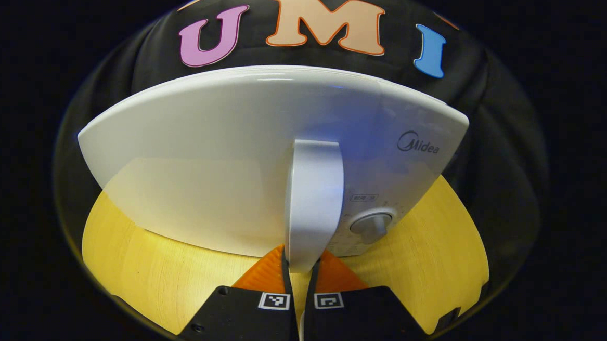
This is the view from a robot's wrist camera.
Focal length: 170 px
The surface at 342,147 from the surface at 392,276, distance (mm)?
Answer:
263 mm
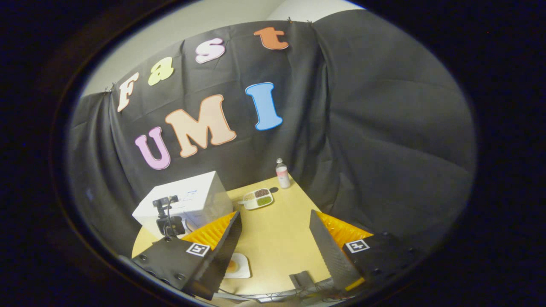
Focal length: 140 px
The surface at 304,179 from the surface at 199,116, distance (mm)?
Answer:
887 mm
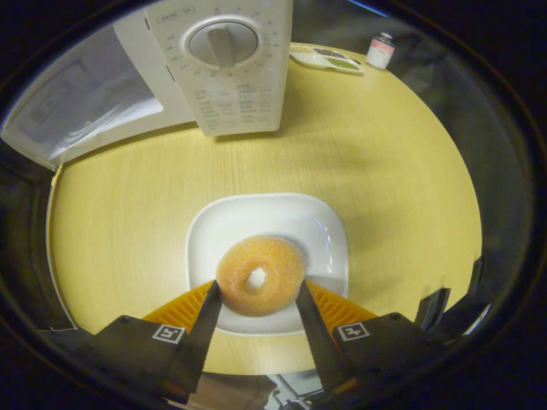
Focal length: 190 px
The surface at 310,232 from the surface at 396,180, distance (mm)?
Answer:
143 mm
